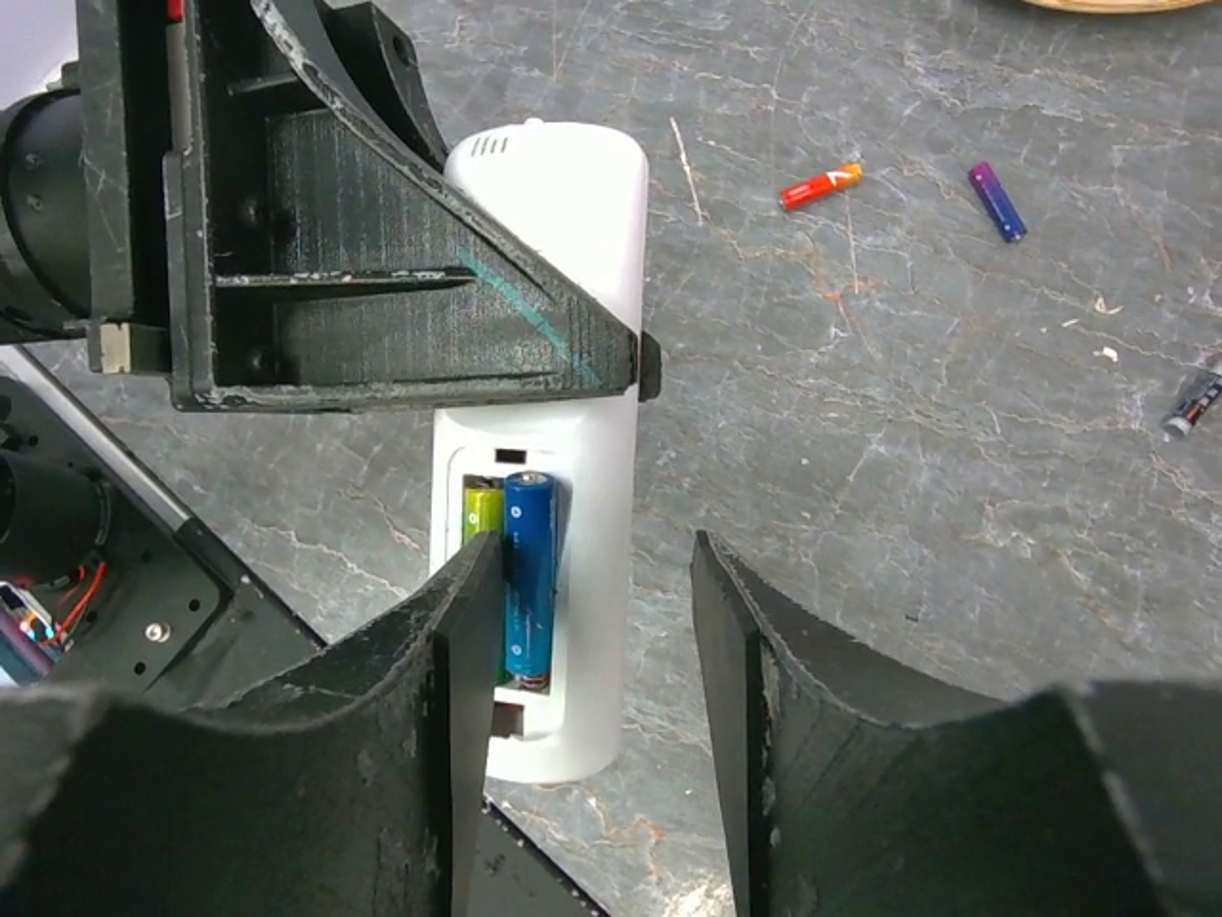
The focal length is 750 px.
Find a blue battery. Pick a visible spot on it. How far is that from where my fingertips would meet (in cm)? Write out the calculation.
Where the fingertips would meet: at (596, 551), depth ≈ 14.9 cm
Blue battery: at (531, 574), depth ≈ 14.6 cm
Forward = object depth − fingertip depth = 14.6 − 14.9 = -0.3 cm
Right of the fingertips ≈ -1.3 cm
Down from the fingertips ≈ 0.4 cm
Total distance = √(forward² + right² + down²) = √((-0.3)² + (-1.3)² + 0.4²) = 1.4 cm
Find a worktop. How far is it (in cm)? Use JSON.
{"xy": [917, 438], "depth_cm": 35.9}
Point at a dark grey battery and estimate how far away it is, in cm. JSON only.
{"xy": [1196, 404], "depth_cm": 33.9}
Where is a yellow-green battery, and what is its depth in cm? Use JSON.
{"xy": [482, 512], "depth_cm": 15.3}
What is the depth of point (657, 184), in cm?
40.7
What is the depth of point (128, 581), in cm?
38.0
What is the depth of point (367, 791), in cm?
6.2
